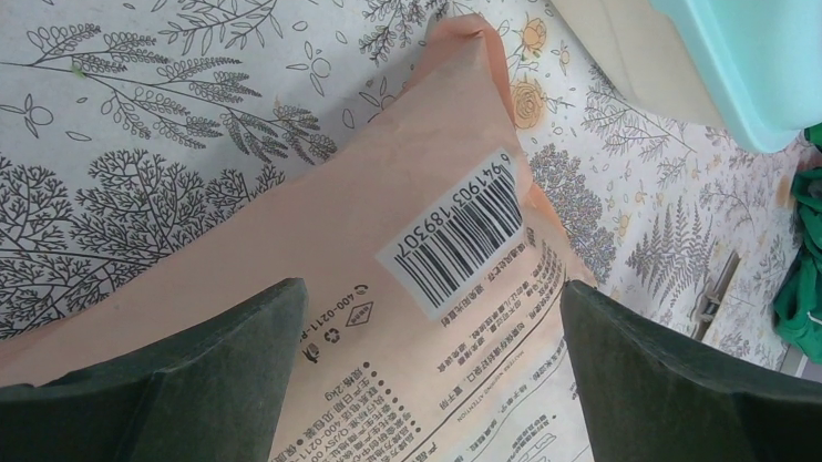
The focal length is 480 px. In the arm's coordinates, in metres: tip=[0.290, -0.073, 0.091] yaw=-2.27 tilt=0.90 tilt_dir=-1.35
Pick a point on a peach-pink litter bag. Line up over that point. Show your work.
Peach-pink litter bag: pixel (413, 228)
Where the gripper would land: (394, 270)
Gap right in the image ≈ 0.012 m
Gap up in the image ≈ 0.012 m
Image right, in the arm's axes = (cos(yaw), sin(yaw)) = (cos(-2.27), sin(-2.27)) = (-0.644, -0.765)
Image up, in the arm's axes = (-sin(yaw), cos(yaw)) = (0.765, -0.644)
Move = gap right × image right + gap up × image up = 0.012 × (-0.644, -0.765) + 0.012 × (0.765, -0.644) = (0.001, -0.017) m
Target = tip + move = (0.290, -0.073) + (0.001, -0.017) = (0.291, -0.090) m
Length of the move = √(0.001² + (-0.017)²) = 0.017 m
Lined up already (within 0.02 m)? 0.017 < 0.02, so yes
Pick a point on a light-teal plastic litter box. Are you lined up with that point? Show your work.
Light-teal plastic litter box: pixel (720, 37)
Where the gripper would land: (394, 270)
Gap right in the image ≈ 0.146 m
Gap up in the image ≈ 0.090 m
Image right, in the arm's axes = (cos(yaw), sin(yaw)) = (cos(-2.27), sin(-2.27)) = (-0.644, -0.765)
Image up, in the arm's axes = (-sin(yaw), cos(yaw)) = (0.765, -0.644)
Move = gap right × image right + gap up × image up = 0.146 × (-0.644, -0.765) + 0.090 × (0.765, -0.644) = (-0.025, -0.170) m
Target = tip + move = (0.290, -0.073) + (-0.025, -0.170) = (0.265, -0.243) m
Length of the move = √((-0.025)² + (-0.170)²) = 0.172 m
Lined up (within 0.02 m)? 0.172 ≥ 0.02, so no
